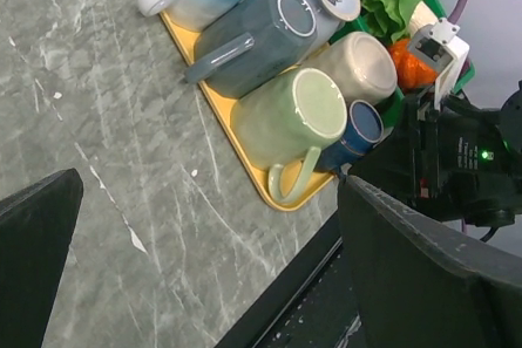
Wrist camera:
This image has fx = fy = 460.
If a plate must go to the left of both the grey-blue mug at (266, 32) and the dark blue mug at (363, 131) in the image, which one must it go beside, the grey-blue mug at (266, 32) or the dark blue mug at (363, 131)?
the grey-blue mug
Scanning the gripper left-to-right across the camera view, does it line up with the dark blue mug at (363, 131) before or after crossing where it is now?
after
